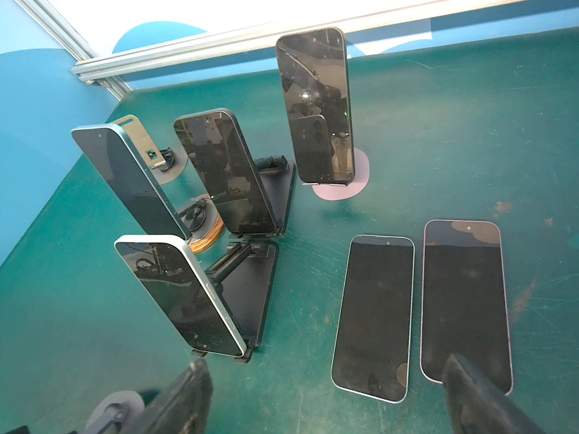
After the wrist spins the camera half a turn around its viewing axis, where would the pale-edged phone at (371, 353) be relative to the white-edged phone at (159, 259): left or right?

left

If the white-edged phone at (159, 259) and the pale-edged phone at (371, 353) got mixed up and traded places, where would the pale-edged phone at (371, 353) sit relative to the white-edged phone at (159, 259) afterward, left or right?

left

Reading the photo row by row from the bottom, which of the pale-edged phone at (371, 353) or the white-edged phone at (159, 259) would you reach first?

the pale-edged phone

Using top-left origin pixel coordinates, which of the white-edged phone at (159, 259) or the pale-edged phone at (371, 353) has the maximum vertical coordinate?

the pale-edged phone

